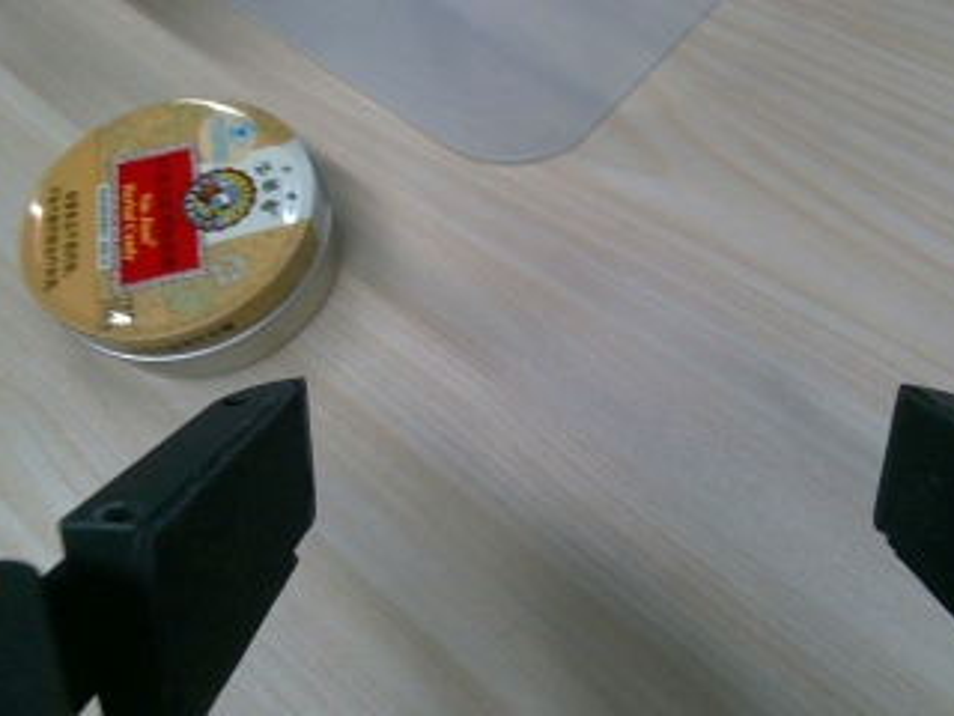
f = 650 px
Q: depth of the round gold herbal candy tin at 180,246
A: about 14.9 centimetres
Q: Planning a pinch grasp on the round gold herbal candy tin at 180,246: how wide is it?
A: about 6.6 centimetres
